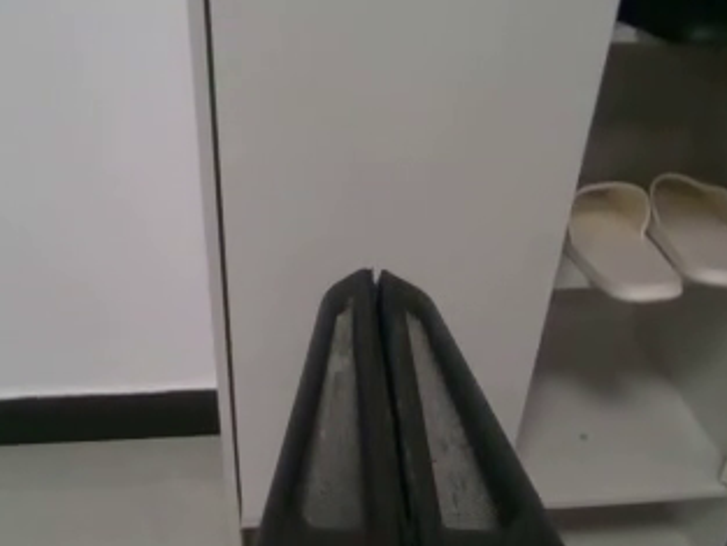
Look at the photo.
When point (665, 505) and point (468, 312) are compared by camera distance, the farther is point (665, 505).
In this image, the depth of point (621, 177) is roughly 74.5cm.
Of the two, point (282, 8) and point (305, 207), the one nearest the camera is point (282, 8).
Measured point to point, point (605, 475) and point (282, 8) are 49.6cm apart.
